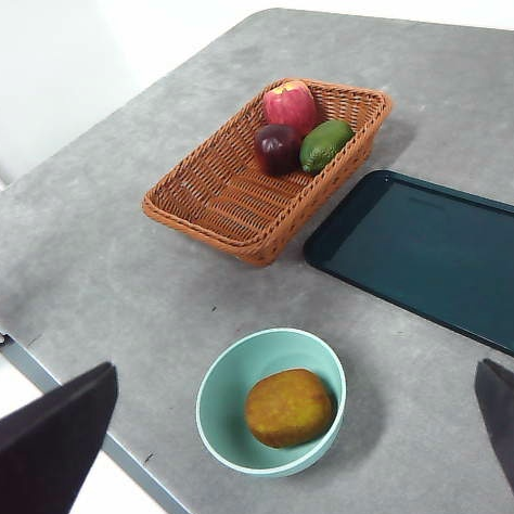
the dark tray near (x=461, y=261) sideways distance from gripper ... right: 0.163m
the dark tray near (x=461, y=261) offset from fingertips along pointing direction ... 0.346m
